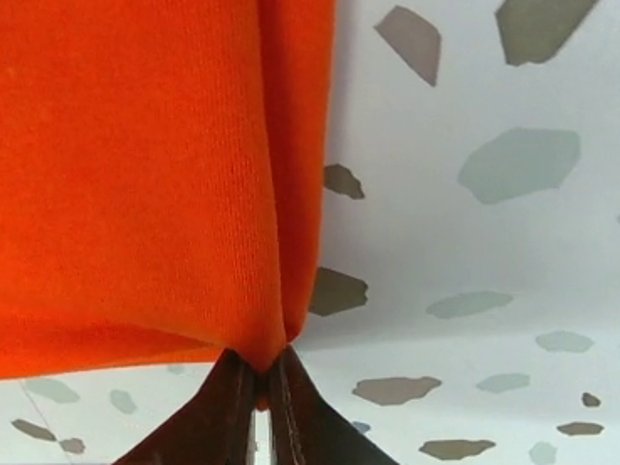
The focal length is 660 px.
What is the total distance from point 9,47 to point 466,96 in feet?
0.239

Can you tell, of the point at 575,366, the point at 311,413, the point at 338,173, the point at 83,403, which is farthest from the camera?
the point at 83,403

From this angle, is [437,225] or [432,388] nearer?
[437,225]

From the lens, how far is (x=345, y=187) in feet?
0.396

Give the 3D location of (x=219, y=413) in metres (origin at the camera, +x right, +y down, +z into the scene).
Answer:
(-0.014, 0.027, 0.098)

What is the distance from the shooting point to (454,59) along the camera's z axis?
0.338ft

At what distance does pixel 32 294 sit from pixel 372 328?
0.240 ft

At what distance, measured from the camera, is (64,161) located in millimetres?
116

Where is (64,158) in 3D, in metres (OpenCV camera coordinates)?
(-0.044, -0.013, 0.116)

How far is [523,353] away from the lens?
147 mm

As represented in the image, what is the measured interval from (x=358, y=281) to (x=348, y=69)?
47mm

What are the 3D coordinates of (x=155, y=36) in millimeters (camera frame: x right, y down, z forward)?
(-24, -30, 101)

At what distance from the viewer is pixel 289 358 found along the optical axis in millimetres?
131

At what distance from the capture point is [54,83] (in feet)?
0.353

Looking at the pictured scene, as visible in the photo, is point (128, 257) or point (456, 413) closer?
point (128, 257)

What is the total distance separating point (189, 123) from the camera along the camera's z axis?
0.357 ft

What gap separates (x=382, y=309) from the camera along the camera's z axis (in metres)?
0.142

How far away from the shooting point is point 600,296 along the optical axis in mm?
133

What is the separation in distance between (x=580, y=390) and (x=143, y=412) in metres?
0.112

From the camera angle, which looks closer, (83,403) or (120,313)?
(120,313)

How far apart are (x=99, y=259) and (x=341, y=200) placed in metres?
0.048

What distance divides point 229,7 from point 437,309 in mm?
76

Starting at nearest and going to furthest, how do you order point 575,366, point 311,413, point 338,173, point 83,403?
point 311,413, point 338,173, point 575,366, point 83,403
